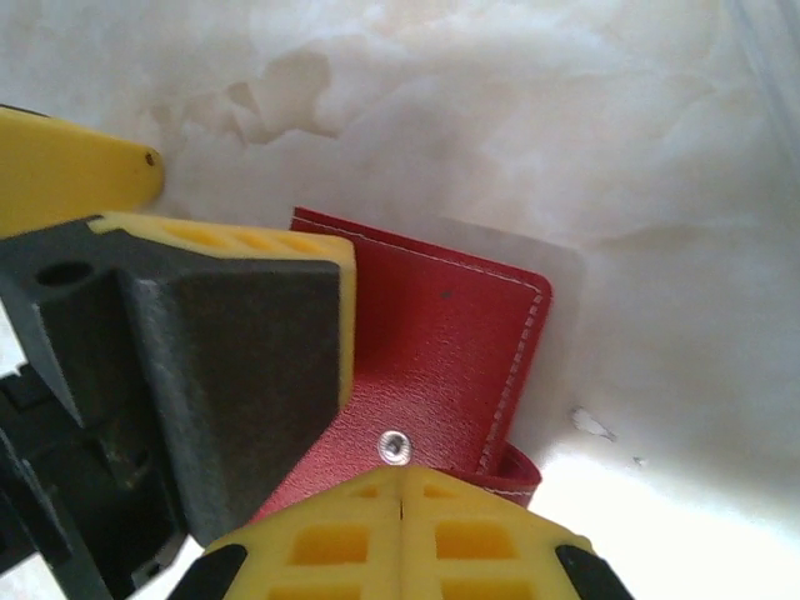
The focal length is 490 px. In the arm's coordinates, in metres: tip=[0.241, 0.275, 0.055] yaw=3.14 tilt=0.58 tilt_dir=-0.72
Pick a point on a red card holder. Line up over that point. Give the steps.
Red card holder: pixel (448, 321)
Going straight down, the gripper lands at: (458, 439)
Gap right in the picture: about -0.003 m
Gap up in the picture: about 0.029 m
Picture right, in the arm's axes = (cos(yaw), sin(yaw)) = (cos(3.14), sin(3.14)) = (-1.000, 0.002)
Picture up, in the arm's axes = (-sin(yaw), cos(yaw)) = (-0.002, -1.000)
Move = gap right * picture right + gap up * picture up = -0.003 * (-1.000, 0.002) + 0.029 * (-0.002, -1.000) = (0.003, -0.029) m
Target = tip + move = (0.241, 0.275) + (0.003, -0.029) = (0.244, 0.246) m
Length of the move = sqrt(0.003^2 + (-0.029)^2) = 0.029 m
Lined up before the move (within 0.02 m)? 0.029 >= 0.02, so no
